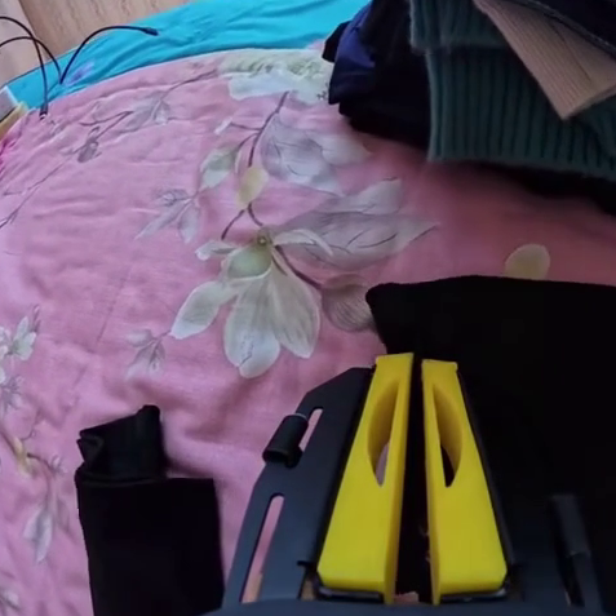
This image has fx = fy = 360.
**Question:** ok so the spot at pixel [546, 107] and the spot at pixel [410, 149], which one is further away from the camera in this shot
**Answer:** The spot at pixel [410, 149].

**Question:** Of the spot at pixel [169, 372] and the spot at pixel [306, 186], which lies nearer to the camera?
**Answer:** The spot at pixel [169, 372].

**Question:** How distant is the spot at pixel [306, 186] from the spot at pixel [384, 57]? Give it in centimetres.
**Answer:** 11.6 cm.

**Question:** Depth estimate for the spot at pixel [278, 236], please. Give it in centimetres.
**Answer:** 26.3 cm.

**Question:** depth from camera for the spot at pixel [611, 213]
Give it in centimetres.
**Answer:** 21.1 cm.

